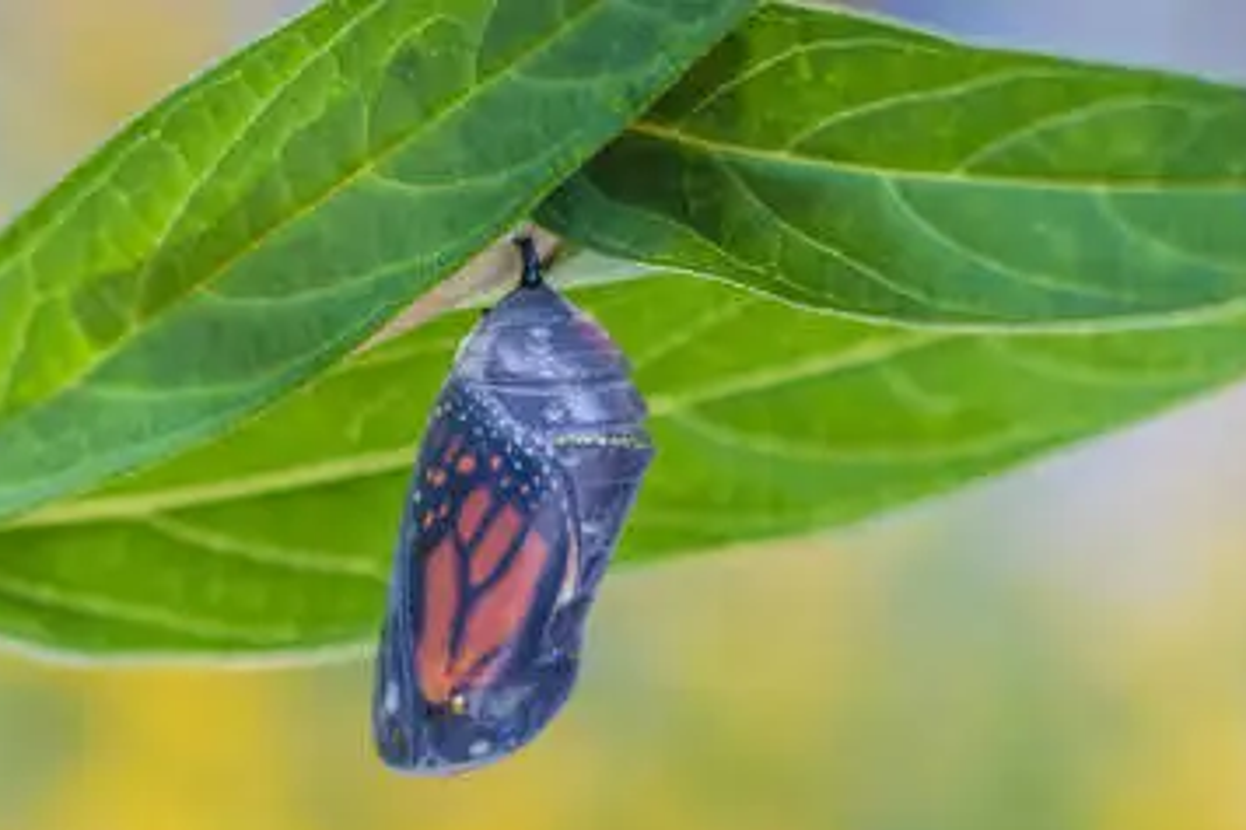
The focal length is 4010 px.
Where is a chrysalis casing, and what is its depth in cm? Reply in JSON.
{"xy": [509, 534], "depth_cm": 20.1}
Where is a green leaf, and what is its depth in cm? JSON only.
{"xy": [712, 425], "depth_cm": 21.8}
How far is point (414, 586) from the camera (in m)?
0.205
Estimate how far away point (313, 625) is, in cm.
22.0
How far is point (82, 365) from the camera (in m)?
0.205
